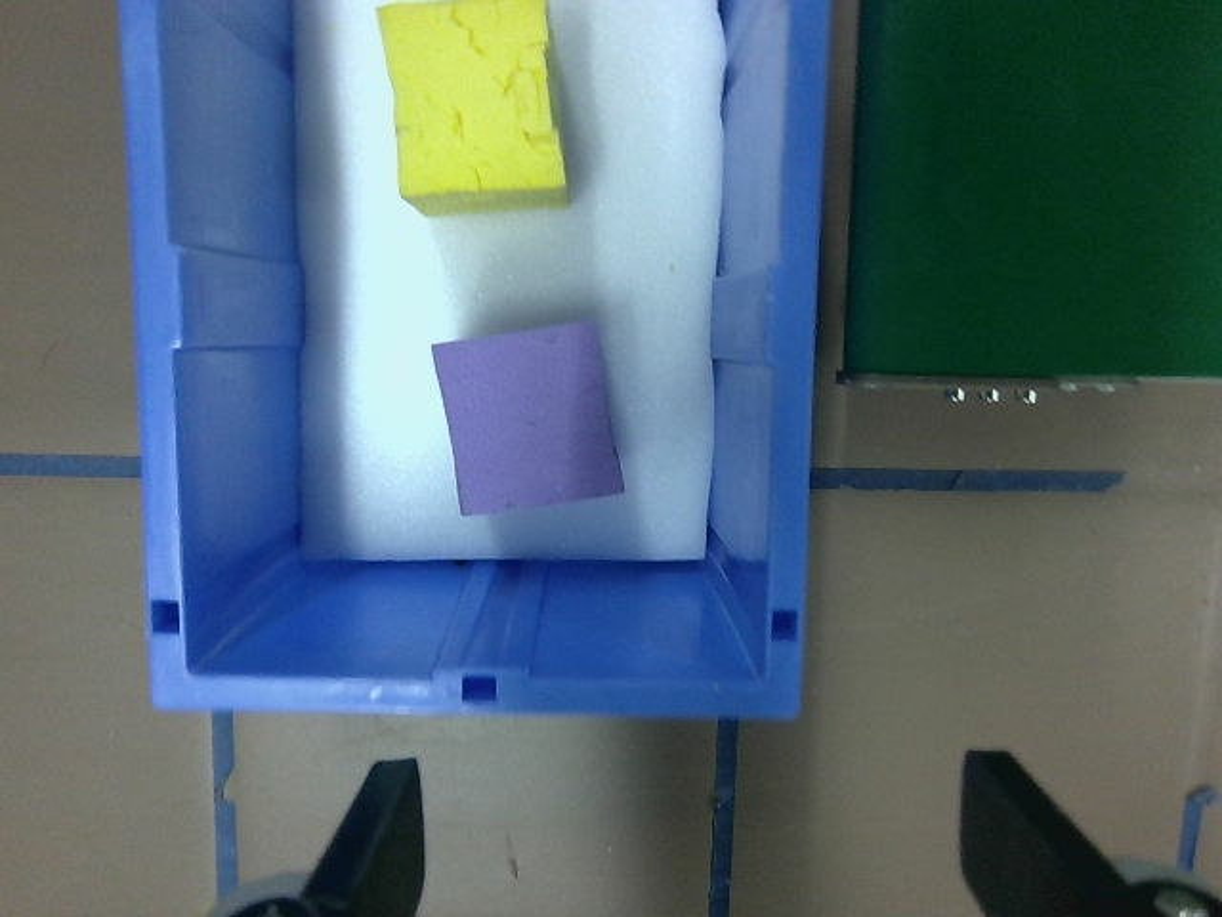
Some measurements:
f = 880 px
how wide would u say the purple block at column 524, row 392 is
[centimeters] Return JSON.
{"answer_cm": 5.6}
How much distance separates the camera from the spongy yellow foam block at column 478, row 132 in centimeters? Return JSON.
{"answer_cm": 29.5}
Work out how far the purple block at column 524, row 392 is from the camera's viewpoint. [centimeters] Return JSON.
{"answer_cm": 31.2}
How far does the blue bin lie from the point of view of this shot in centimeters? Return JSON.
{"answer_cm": 30.7}
